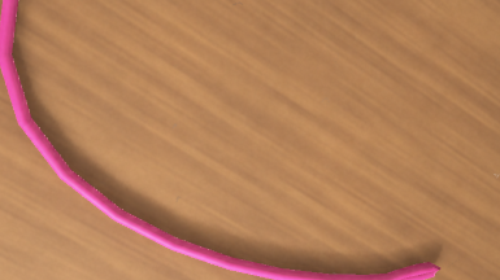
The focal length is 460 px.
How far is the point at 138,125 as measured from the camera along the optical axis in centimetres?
19.5

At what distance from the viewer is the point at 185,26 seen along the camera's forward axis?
0.644 feet

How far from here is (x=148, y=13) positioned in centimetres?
19.3

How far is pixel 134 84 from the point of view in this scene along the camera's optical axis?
7.62 inches

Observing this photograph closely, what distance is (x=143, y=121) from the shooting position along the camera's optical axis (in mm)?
196

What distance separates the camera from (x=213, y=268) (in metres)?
0.208

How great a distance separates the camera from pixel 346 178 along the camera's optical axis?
0.717 ft

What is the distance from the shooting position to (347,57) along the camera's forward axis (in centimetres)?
21.4

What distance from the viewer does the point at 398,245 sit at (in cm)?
22.8

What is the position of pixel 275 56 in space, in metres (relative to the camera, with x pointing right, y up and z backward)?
(0.011, 0.037, -0.206)
